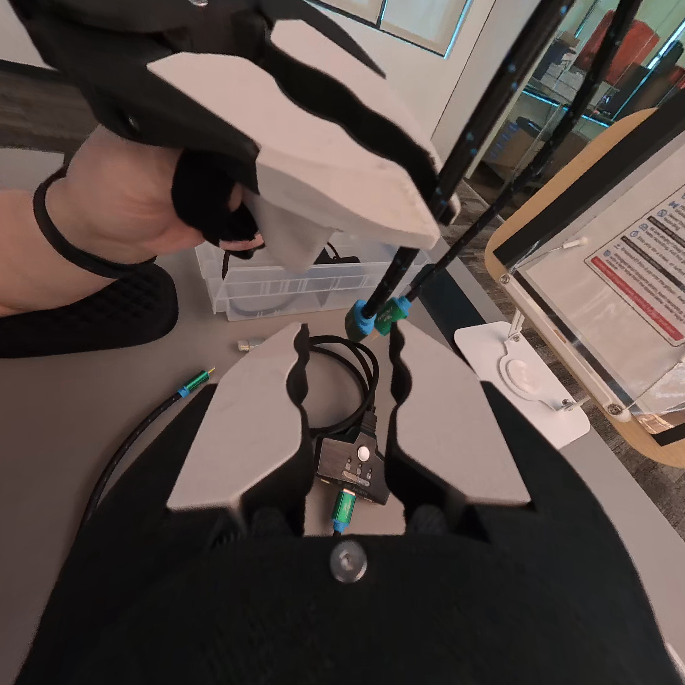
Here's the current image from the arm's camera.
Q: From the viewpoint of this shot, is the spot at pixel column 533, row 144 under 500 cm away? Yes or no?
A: Yes.
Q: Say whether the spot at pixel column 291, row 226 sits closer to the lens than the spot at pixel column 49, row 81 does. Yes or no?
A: Yes.
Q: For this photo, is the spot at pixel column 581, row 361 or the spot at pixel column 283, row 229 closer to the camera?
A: The spot at pixel column 283, row 229.
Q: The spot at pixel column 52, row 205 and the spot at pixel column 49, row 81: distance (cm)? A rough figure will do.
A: 281 cm.
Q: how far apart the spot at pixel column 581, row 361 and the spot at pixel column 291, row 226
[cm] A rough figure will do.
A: 38 cm.
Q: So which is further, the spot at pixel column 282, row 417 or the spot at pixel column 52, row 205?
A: The spot at pixel column 52, row 205.
